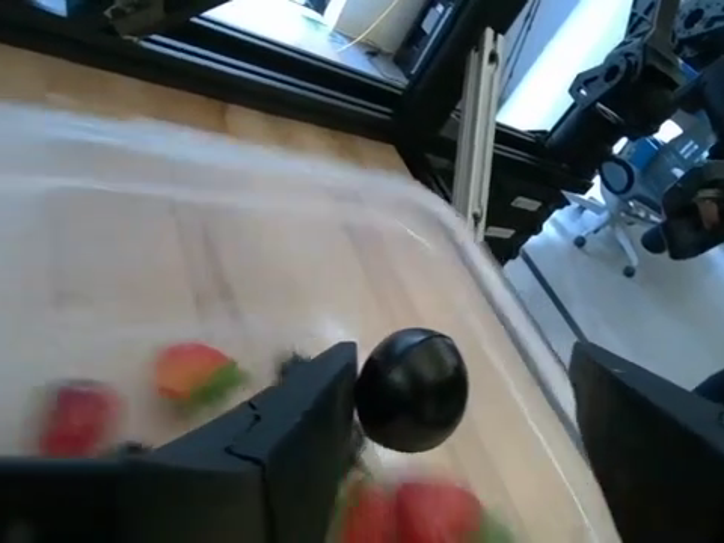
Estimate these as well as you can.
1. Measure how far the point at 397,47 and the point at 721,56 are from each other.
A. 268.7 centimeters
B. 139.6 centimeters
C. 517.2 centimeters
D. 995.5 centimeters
A.
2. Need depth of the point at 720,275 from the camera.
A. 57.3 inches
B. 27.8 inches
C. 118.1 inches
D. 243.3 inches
C.
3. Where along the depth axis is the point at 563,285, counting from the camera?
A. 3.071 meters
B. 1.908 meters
B.
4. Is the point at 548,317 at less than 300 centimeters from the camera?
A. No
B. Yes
B.
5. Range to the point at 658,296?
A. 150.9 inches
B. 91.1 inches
B.
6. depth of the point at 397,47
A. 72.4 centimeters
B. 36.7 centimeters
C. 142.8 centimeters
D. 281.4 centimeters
D.
